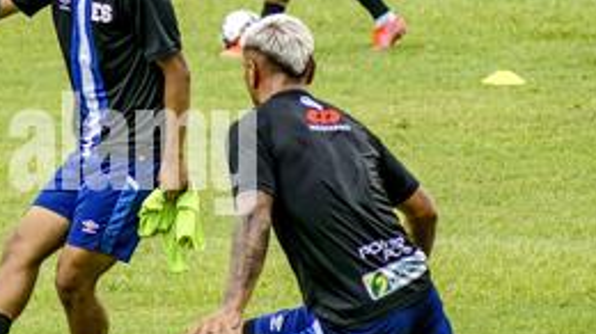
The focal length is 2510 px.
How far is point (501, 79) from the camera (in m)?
17.578
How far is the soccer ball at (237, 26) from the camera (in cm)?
1846.9
